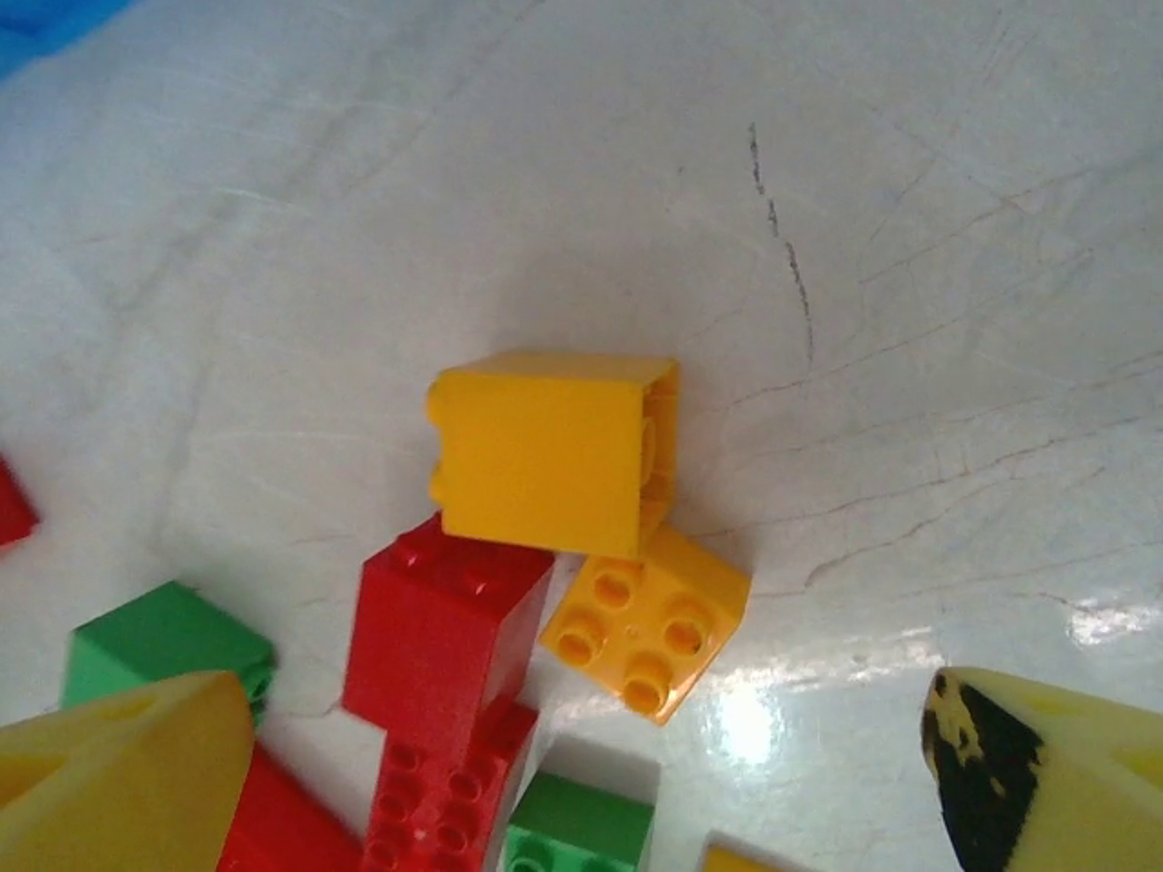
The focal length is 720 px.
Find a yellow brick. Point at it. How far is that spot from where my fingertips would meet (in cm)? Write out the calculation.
Where the fingertips would meet: at (584, 707), depth ≈ 9.3 cm
Yellow brick: at (558, 440), depth ≈ 12.5 cm
Ahead = object depth − fingertip depth = 12.5 − 9.3 = 3.2 cm
Right of the fingertips ≈ -0.4 cm
Down from the fingertips ≈ -3.5 cm
Distance = √(ahead² + right² + down²) = √(3.2² + (-0.4)² + (-3.5)²) = 4.8 cm
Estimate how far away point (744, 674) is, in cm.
15.8
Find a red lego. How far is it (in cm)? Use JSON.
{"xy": [449, 607], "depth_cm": 14.1}
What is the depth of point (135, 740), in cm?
7.2
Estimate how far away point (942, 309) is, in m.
0.128
